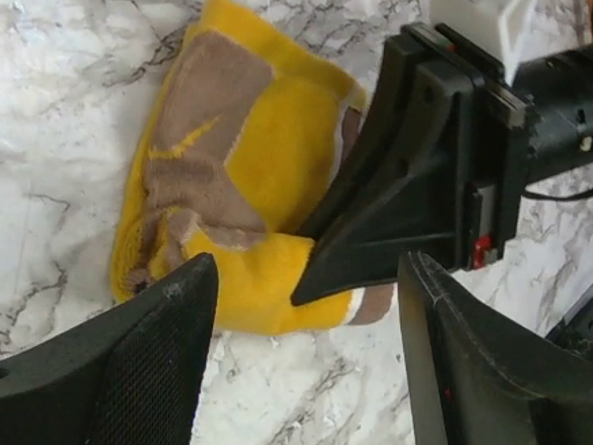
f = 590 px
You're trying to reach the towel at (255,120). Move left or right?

Left.

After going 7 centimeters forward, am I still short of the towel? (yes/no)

Yes.

